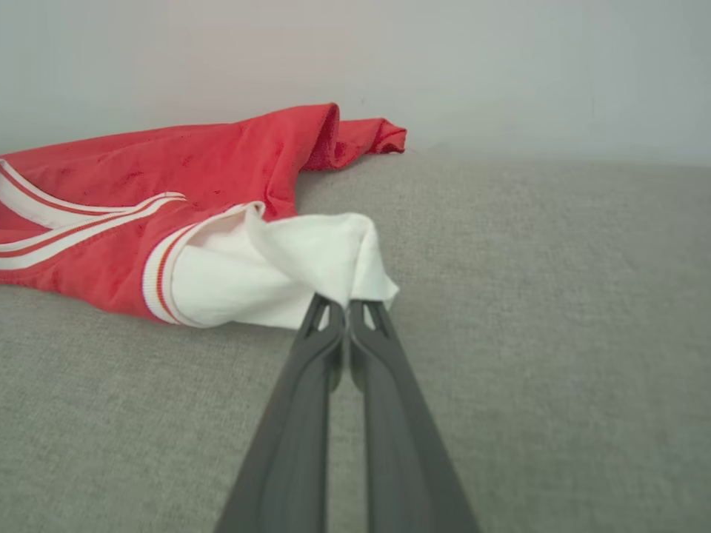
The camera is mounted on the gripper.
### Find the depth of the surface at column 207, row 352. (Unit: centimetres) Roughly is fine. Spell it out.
fifteen centimetres

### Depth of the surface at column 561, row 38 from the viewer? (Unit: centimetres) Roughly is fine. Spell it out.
thirty-two centimetres

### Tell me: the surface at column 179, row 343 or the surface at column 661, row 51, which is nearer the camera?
the surface at column 179, row 343

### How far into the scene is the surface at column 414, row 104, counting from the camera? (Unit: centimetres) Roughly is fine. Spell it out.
thirty-nine centimetres

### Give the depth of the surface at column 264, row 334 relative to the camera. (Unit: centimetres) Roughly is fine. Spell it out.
sixteen centimetres

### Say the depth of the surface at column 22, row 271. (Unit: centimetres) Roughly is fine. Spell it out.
eighteen centimetres

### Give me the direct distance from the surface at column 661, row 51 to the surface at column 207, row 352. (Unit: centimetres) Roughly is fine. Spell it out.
forty-four centimetres

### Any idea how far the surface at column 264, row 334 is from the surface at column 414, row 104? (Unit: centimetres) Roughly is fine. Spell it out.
thirty-two centimetres

